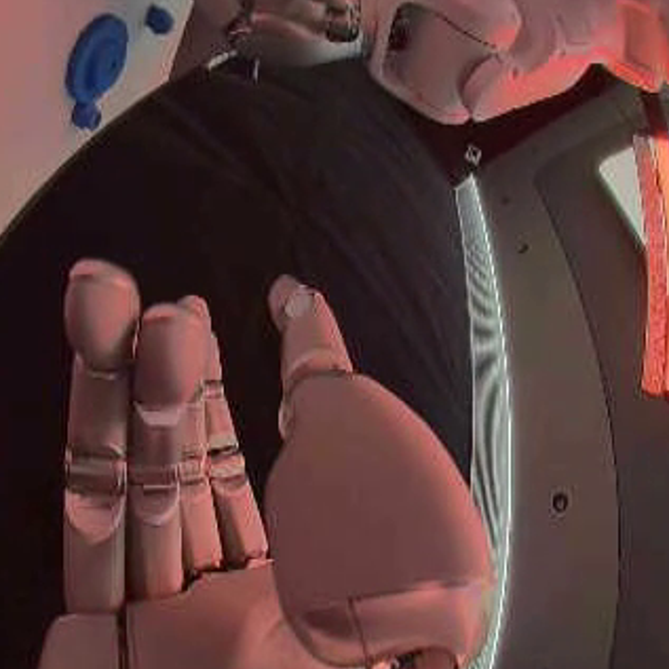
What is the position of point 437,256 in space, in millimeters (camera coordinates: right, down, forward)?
(689, -423, 1861)

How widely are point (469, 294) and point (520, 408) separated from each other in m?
0.754

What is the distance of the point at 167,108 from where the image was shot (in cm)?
68.8

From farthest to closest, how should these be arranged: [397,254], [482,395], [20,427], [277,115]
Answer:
[482,395]
[397,254]
[277,115]
[20,427]

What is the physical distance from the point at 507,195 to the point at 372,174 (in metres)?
1.660

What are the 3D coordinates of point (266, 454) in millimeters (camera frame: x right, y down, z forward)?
(-159, 231, 643)

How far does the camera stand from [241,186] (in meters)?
0.809

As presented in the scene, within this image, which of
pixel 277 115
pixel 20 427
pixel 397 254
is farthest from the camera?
pixel 397 254

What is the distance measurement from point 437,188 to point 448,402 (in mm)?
1520

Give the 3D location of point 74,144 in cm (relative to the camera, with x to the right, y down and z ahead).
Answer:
(-22.4, -15.8, 17.5)

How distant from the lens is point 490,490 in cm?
151.4

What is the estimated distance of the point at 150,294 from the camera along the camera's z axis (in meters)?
0.543

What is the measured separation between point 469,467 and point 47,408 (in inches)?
73.86

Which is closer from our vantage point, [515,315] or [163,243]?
[163,243]

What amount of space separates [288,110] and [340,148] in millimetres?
300

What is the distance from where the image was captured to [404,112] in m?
2.315

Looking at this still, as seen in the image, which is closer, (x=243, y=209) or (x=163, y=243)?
(x=163, y=243)

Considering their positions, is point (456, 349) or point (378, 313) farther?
point (456, 349)

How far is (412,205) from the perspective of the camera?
175.5 centimetres

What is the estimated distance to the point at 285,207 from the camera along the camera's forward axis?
92.3cm

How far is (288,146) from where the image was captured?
1.024 m

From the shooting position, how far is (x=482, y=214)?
260.3cm

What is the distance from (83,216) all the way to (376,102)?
2033mm
